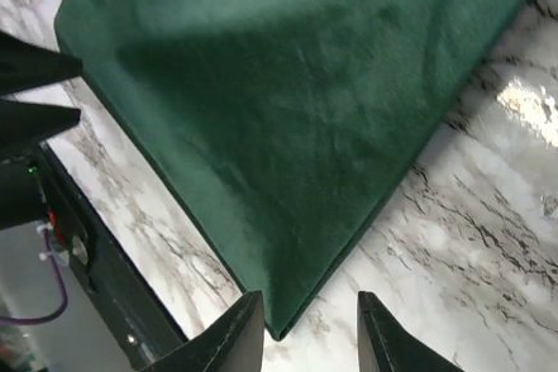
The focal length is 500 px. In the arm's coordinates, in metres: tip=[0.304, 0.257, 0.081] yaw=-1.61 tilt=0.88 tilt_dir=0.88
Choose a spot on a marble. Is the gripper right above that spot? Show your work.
Marble: pixel (549, 247)
Spot straight below the gripper: (429, 242)
Error right in the image ≈ 0.045 m
Error up in the image ≈ 0.011 m
Image right, in the arm's axes = (cos(yaw), sin(yaw)) = (cos(-1.61), sin(-1.61)) = (-0.039, -0.999)
Image up, in the arm's axes = (-sin(yaw), cos(yaw)) = (0.999, -0.039)
Move = error right · image right + error up · image up = 0.045 · (-0.039, -0.999) + 0.011 · (0.999, -0.039) = (0.009, -0.045) m
Goal = tip + move = (0.304, 0.257) + (0.009, -0.045) = (0.313, 0.212) m
Length of the move = √(0.009² + (-0.045)²) = 0.046 m
Lined up (within 0.02 m)? 0.046 ≥ 0.02, so no
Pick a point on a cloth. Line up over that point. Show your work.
Cloth: pixel (282, 70)
Spot straight below the gripper: (429, 242)
Error right in the image ≈ -0.069 m
Error up in the image ≈ 0.061 m
Image right, in the arm's axes = (cos(yaw), sin(yaw)) = (cos(-1.61), sin(-1.61)) = (-0.039, -0.999)
Image up, in the arm's axes = (-sin(yaw), cos(yaw)) = (0.999, -0.039)
Move = error right · image right + error up · image up = -0.069 · (-0.039, -0.999) + 0.061 · (0.999, -0.039) = (0.064, 0.067) m
Goal = tip + move = (0.304, 0.257) + (0.064, 0.067) = (0.368, 0.324) m
Length of the move = √(0.064² + 0.067²) = 0.093 m
Lined up before moving (within 0.02 m)? 0.093 ≥ 0.02, so no
